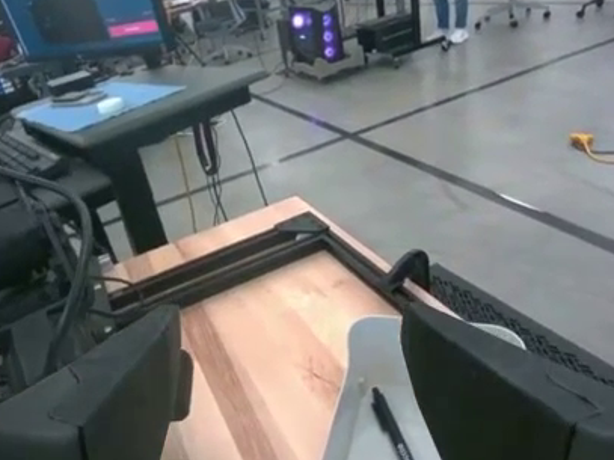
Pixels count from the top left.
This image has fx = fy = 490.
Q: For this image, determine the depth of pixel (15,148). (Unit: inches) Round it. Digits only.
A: 39
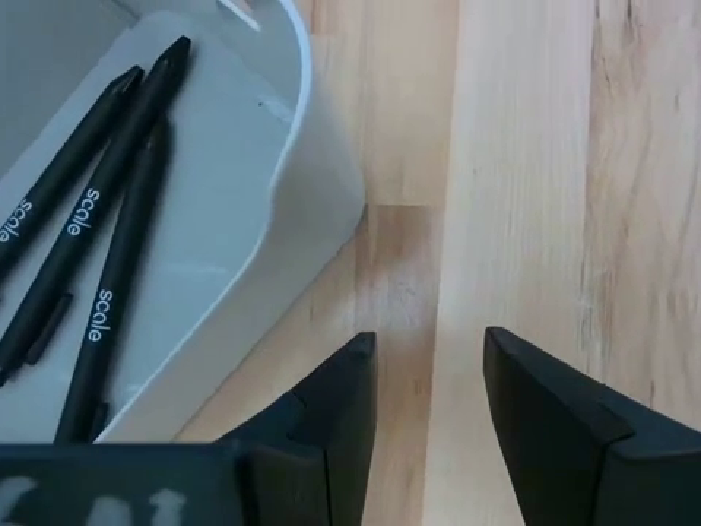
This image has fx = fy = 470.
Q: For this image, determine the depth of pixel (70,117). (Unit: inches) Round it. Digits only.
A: 7
